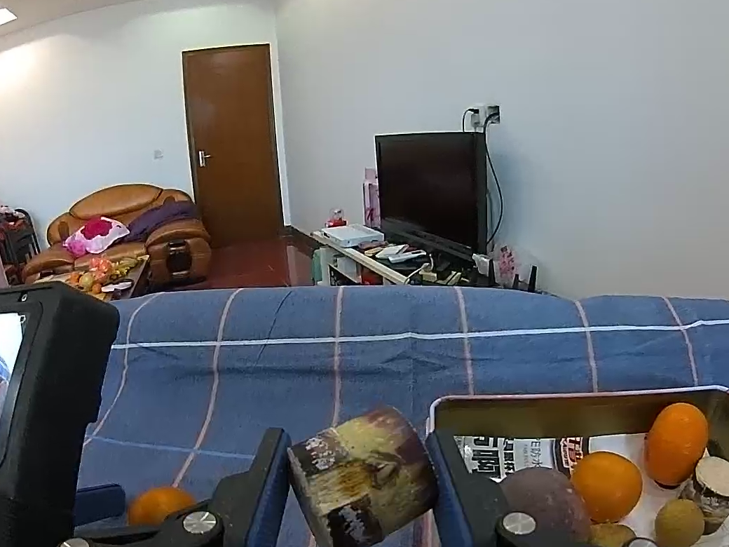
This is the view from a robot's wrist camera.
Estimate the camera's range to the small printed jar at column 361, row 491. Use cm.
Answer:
9.3
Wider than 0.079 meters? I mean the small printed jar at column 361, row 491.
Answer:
nope
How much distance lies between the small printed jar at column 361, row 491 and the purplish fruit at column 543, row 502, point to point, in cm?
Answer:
10.0
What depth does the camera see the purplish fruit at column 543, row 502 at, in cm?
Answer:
15.1
